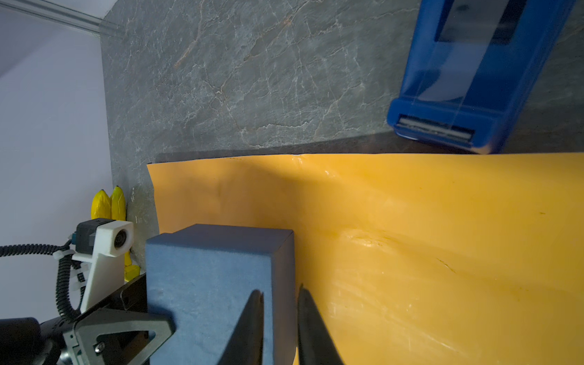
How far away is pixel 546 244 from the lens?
0.145 meters

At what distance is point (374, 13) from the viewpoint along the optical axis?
183mm

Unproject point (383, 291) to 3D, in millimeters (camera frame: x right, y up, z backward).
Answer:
(76, -85, -206)

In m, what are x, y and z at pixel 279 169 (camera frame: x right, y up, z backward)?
(-0.014, 0.013, -0.250)

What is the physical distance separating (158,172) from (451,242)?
1.503 feet

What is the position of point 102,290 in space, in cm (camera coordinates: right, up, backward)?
(-20.6, -10.9, -24.9)

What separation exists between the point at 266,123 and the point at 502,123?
0.203 meters

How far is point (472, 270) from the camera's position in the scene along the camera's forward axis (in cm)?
16.8

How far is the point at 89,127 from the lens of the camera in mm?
605

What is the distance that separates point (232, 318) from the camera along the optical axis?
0.203 meters

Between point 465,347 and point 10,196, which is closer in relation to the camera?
point 465,347

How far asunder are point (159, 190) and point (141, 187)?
96 mm

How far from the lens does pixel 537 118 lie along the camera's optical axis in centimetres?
14.0

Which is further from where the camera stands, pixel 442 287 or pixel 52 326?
pixel 52 326

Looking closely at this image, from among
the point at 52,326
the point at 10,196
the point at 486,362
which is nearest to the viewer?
the point at 486,362

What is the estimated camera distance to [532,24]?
0.098 metres

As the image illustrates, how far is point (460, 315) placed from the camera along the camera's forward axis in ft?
0.576

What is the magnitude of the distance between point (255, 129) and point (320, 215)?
122 millimetres

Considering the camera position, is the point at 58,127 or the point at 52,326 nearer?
the point at 52,326

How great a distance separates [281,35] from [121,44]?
19.57 inches

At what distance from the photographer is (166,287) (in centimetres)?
21.5

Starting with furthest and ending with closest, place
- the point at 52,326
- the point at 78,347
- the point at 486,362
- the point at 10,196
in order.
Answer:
the point at 10,196 > the point at 52,326 > the point at 78,347 > the point at 486,362

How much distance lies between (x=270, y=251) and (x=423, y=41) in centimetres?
16.7
